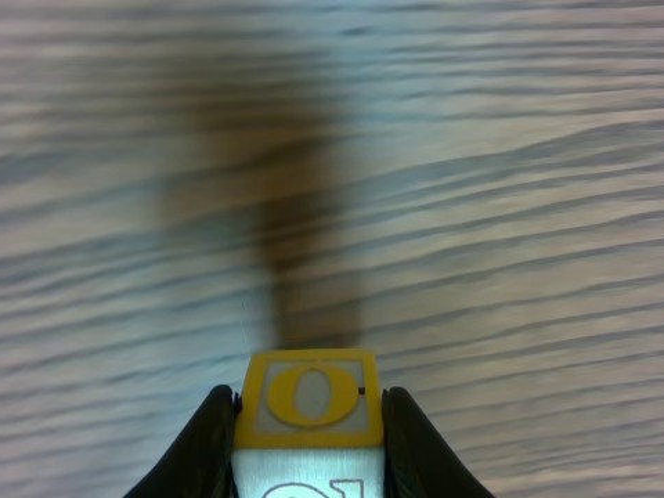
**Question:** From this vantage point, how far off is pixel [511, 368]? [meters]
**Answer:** 0.146

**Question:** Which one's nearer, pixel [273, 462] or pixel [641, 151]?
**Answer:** pixel [273, 462]

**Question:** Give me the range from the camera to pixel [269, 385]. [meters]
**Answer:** 0.091

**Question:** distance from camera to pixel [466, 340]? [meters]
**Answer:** 0.141

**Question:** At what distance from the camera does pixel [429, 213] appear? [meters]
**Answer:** 0.128

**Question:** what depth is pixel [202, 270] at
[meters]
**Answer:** 0.125

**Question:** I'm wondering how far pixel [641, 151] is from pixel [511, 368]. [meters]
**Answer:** 0.076

